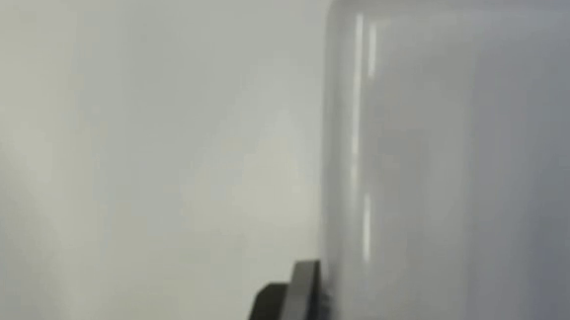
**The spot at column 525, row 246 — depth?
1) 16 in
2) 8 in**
2)

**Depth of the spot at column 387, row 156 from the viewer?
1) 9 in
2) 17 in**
1)

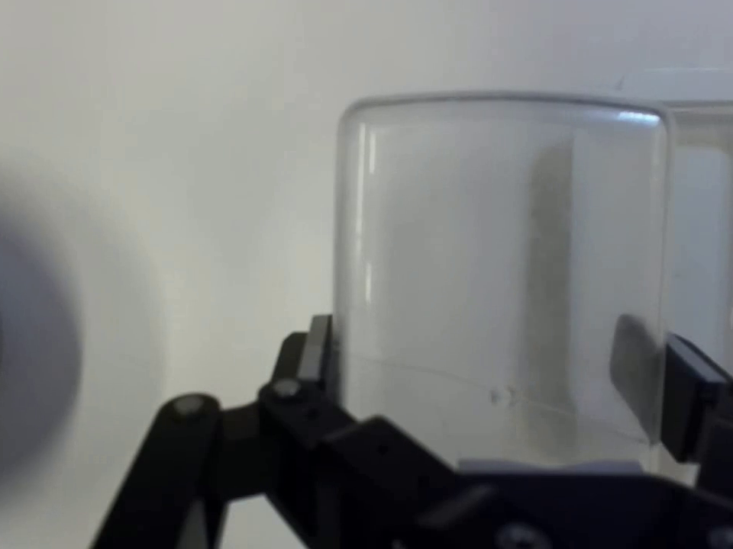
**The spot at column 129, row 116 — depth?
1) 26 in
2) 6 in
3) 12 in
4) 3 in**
3)

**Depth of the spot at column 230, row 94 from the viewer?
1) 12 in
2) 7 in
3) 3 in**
1)

